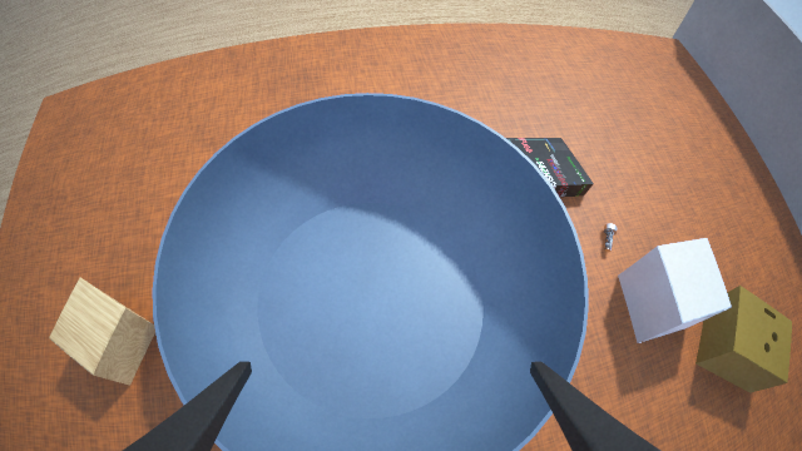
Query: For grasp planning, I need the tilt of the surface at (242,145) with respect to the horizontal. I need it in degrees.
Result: 86
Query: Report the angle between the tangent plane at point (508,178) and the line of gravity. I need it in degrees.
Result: 14
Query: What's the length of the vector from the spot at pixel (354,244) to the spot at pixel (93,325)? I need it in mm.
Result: 189
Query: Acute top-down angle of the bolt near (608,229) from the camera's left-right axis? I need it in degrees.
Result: 69
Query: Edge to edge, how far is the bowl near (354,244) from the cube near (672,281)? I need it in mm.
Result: 81
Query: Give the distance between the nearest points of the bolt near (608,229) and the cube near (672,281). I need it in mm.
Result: 20
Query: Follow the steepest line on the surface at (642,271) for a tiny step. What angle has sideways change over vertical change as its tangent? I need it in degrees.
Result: 0
